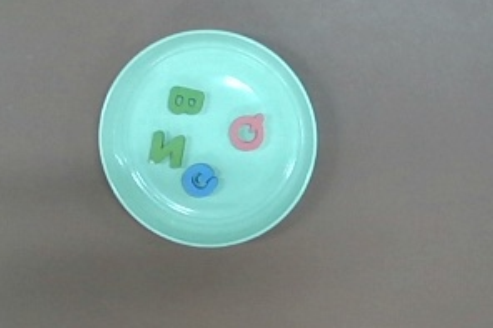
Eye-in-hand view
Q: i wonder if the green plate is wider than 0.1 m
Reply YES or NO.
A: YES.
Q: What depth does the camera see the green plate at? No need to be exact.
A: Somewhere near 0.60 m.
